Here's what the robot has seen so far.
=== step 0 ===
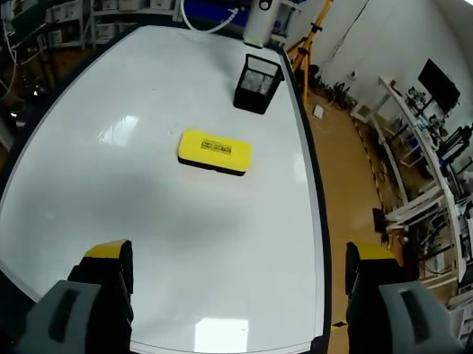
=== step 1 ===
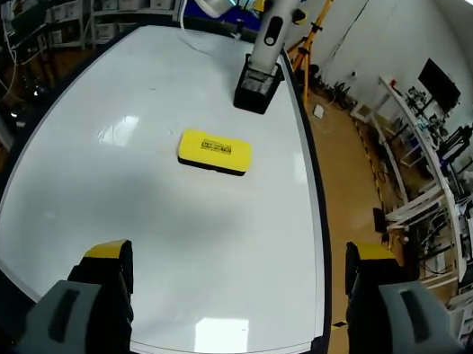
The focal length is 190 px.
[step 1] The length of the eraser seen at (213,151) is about 0.11 m.
